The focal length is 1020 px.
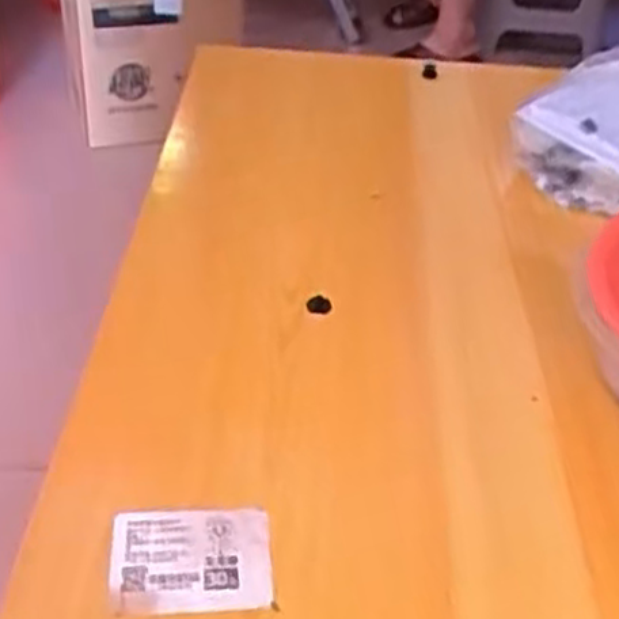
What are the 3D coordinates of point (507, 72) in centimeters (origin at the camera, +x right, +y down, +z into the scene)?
(16.7, -20.1, 85.2)

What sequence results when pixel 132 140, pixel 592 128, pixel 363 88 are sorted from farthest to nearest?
pixel 132 140
pixel 363 88
pixel 592 128

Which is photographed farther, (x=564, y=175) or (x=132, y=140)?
(x=132, y=140)

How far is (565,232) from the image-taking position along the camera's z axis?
0.633 m

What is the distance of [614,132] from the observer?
636 mm

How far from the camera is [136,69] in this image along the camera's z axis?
180.6 cm

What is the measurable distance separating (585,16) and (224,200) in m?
1.691

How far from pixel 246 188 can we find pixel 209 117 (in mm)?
85

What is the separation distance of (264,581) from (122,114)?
1.528 m

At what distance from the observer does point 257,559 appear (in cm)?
39.3

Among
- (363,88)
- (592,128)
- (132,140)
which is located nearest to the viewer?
(592,128)

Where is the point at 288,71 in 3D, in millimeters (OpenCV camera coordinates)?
(-17, -197, 837)

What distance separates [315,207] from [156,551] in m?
0.643

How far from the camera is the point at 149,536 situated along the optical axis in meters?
0.398

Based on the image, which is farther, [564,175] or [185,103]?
[185,103]

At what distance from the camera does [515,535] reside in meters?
0.447

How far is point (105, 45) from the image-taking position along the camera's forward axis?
5.839 feet

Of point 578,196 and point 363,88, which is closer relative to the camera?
point 578,196

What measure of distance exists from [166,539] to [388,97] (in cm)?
55.4

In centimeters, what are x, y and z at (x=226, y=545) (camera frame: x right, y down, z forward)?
(-3.2, 9.1, 39.7)

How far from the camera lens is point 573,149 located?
0.639 m

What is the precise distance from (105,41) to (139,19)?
77 millimetres

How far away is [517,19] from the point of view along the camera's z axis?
242.0 centimetres
